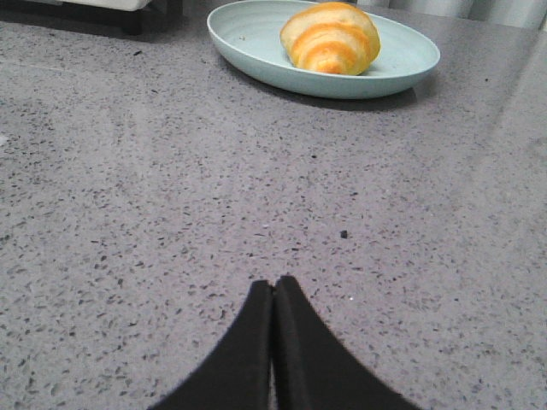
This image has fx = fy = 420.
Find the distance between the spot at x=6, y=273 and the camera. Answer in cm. 16.0
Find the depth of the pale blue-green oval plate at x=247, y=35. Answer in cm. 40.5
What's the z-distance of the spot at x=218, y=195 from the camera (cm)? 21.2
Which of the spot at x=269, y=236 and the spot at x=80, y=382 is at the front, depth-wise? spot at x=80, y=382
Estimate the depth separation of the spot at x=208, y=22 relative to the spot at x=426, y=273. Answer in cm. 16.1
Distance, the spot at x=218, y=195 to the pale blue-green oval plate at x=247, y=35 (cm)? 24.7
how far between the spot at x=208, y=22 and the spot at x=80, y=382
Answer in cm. 29.6
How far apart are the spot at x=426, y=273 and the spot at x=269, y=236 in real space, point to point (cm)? 7.2
